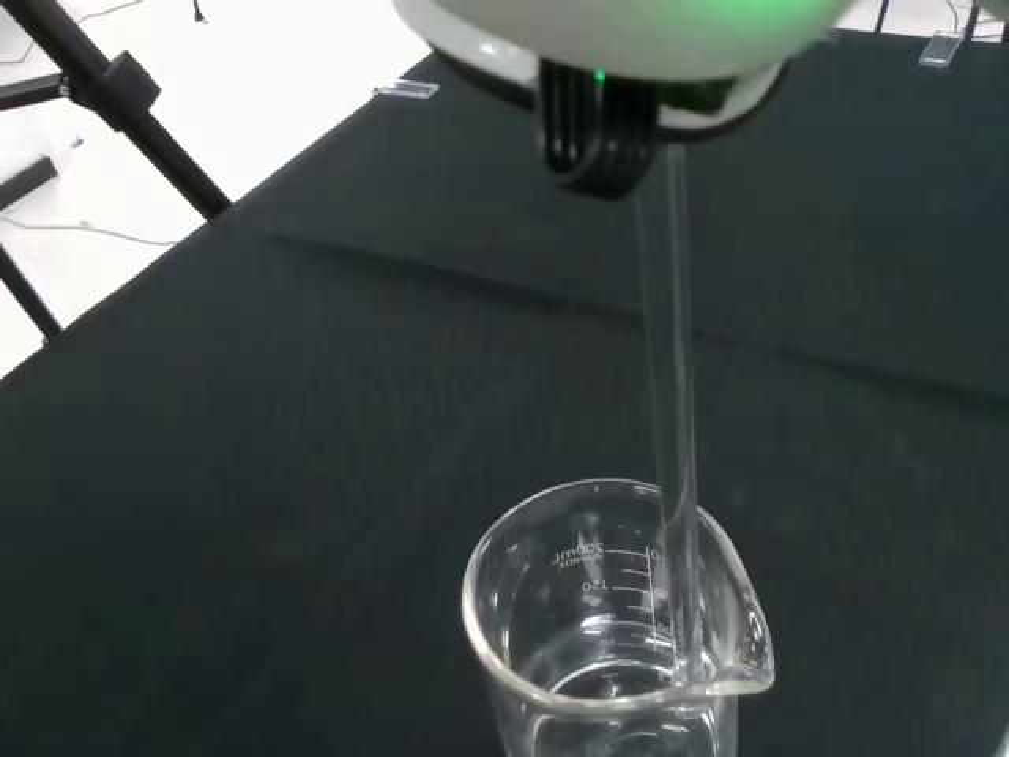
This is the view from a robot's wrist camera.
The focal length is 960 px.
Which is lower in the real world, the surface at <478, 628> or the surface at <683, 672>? the surface at <683, 672>
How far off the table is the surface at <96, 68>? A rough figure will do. approx. 9 centimeters
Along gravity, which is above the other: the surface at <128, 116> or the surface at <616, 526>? the surface at <616, 526>
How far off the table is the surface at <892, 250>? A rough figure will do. approx. 0 centimeters
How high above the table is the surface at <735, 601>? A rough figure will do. approx. 9 centimeters
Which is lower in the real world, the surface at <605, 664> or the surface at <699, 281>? the surface at <699, 281>
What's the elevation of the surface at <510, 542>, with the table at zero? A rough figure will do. approx. 9 centimeters
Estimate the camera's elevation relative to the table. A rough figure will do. approx. 29 centimeters
